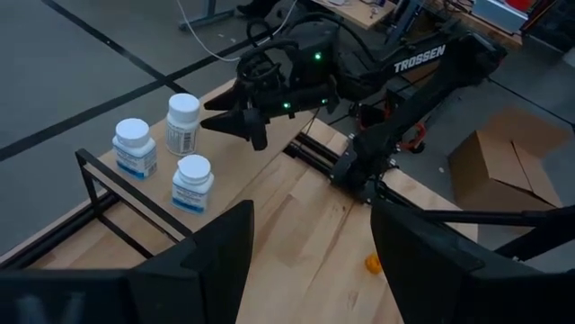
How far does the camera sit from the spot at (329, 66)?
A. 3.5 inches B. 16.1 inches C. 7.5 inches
B
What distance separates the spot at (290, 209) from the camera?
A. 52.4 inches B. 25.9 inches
B
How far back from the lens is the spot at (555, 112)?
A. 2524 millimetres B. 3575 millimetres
B
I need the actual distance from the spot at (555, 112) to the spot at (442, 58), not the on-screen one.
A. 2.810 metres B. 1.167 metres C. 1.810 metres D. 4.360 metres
D
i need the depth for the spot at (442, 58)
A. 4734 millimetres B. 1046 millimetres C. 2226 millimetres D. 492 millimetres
D
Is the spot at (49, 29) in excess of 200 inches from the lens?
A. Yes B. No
B
